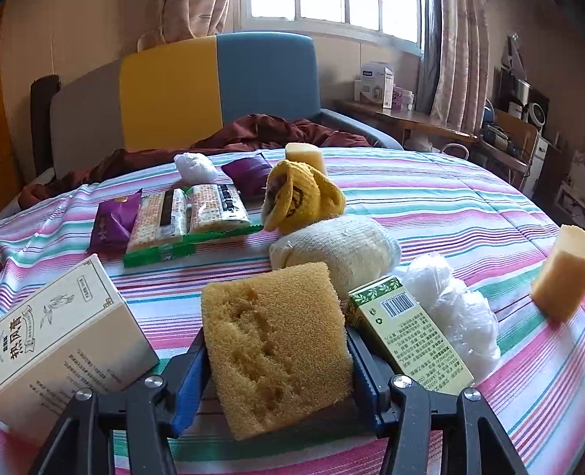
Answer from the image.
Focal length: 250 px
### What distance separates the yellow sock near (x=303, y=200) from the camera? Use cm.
17.5 centimetres

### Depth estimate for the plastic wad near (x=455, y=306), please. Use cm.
10.8 centimetres

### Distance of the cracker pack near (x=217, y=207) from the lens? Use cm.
20.9 centimetres

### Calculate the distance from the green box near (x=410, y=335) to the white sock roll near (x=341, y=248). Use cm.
5.9 centimetres

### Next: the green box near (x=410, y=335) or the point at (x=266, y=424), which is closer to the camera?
the point at (x=266, y=424)

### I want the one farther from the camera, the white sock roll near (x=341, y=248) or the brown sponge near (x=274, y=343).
the white sock roll

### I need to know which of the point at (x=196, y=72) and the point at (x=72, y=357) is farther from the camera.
the point at (x=196, y=72)

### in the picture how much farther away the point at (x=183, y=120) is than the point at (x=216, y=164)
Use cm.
41.6 centimetres

